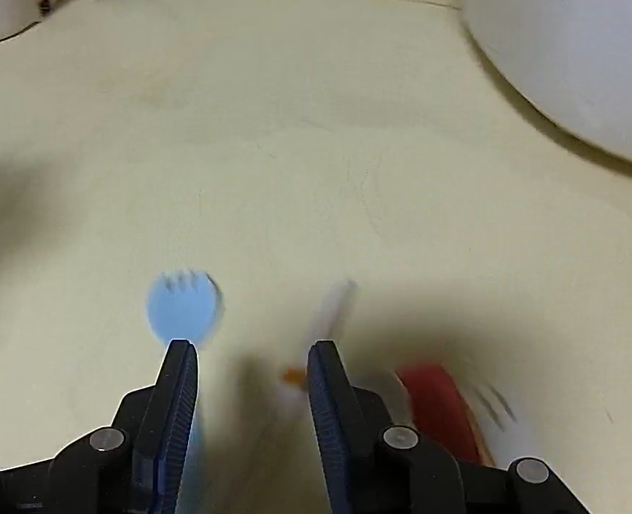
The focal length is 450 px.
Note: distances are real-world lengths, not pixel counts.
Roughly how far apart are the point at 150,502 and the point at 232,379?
10.3 cm

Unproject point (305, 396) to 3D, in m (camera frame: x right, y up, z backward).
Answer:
(-0.003, -0.052, -0.163)

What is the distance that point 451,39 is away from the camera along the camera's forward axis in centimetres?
39.5

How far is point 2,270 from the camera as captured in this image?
0.189m

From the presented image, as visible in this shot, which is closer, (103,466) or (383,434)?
(103,466)

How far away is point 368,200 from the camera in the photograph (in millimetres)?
234

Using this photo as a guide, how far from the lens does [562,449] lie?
148mm

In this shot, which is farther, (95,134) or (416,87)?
(416,87)

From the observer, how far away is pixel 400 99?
1.006 feet

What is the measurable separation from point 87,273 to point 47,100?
20.3 cm

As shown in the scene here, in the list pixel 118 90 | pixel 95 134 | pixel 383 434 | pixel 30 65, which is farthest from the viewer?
pixel 30 65

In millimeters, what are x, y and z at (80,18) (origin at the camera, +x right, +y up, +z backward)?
(-268, 284, -421)

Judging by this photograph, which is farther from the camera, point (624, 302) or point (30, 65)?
point (30, 65)

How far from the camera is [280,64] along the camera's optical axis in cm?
33.6

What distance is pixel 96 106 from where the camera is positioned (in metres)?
0.292

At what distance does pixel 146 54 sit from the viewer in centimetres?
34.9

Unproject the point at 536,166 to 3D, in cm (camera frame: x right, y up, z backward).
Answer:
(14.6, 5.6, -26.4)

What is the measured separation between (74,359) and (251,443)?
0.082m

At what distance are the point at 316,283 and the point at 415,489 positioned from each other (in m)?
0.134

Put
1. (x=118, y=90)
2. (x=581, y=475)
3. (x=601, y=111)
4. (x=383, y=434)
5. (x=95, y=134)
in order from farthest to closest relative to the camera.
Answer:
(x=118, y=90), (x=95, y=134), (x=601, y=111), (x=581, y=475), (x=383, y=434)

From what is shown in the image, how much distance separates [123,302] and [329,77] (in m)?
0.231

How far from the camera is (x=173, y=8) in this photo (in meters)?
0.427

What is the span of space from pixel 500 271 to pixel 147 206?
0.183m
